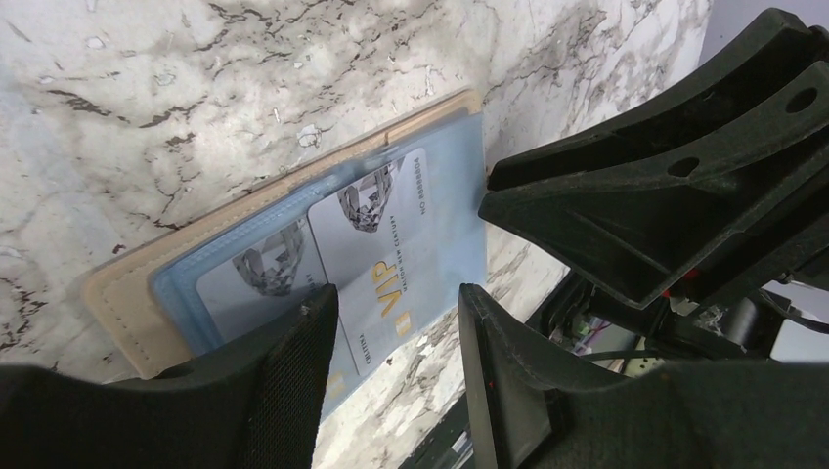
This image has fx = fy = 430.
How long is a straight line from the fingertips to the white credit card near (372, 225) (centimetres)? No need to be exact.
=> The separation between the fingertips and the white credit card near (372, 225) measures 3 centimetres.
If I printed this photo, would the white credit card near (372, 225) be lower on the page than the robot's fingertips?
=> No.
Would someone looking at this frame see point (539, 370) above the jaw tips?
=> No.
